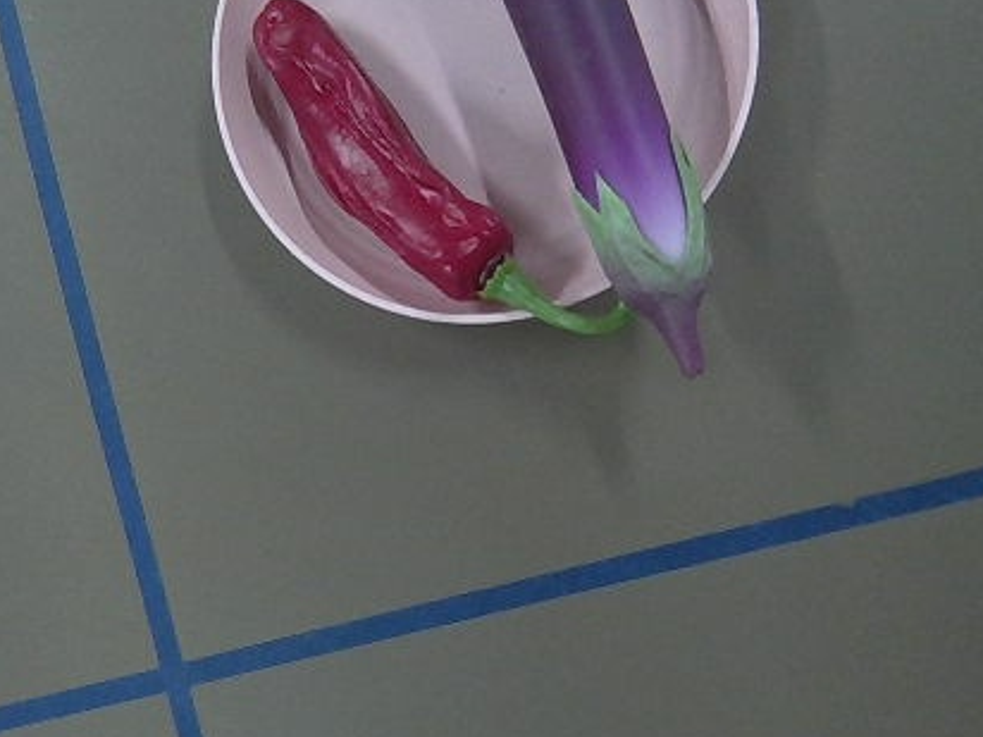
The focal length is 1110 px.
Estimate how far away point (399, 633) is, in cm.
43.3
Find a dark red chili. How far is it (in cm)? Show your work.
Pixel: (366, 151)
Endpoints: (253, 35), (548, 321)
Span in the image = √((548 − 253)² + (321 − 35)²) = 411 px
Physical span ≈ 15.8 cm
Distance from the camera = focal length × physical span ÷ span in the image = 1110 × 15.8 ÷ 411 = 42.7 cm
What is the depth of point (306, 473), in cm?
44.2
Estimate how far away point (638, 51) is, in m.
0.363
